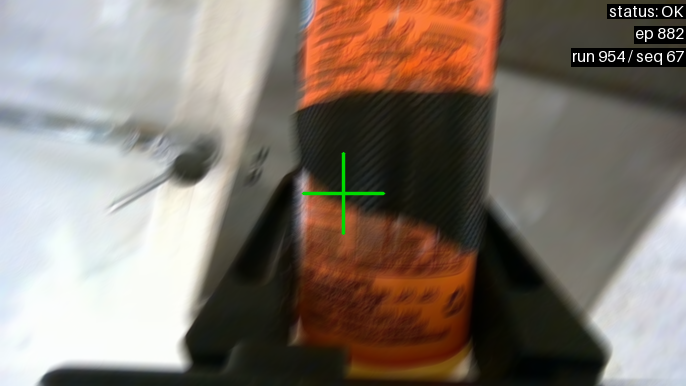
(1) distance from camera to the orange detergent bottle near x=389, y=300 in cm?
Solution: 8.6
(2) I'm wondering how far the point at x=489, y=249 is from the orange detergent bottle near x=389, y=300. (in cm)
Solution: 3.3
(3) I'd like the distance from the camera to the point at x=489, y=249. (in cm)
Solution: 9.7
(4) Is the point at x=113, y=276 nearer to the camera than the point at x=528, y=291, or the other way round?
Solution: point at x=528, y=291
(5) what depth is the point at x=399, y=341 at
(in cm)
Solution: 8.8
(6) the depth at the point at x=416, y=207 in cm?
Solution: 8.3
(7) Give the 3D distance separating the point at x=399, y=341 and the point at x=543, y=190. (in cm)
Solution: 38.6
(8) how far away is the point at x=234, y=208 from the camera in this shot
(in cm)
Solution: 49.9
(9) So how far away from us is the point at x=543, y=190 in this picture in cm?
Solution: 40.2
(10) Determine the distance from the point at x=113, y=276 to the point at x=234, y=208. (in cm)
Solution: 25.1
